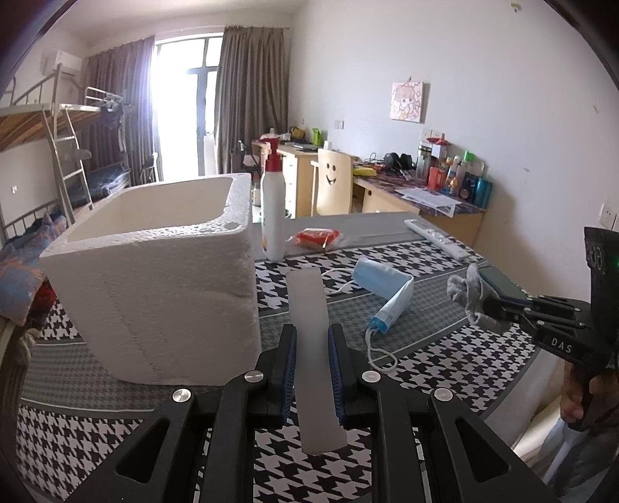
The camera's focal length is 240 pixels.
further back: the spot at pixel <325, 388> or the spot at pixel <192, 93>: the spot at pixel <192, 93>
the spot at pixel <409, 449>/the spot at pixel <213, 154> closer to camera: the spot at pixel <409, 449>
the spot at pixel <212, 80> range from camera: 254 cm
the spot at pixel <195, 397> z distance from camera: 7 cm
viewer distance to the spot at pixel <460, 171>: 99 cm
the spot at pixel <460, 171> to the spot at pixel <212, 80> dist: 364 cm
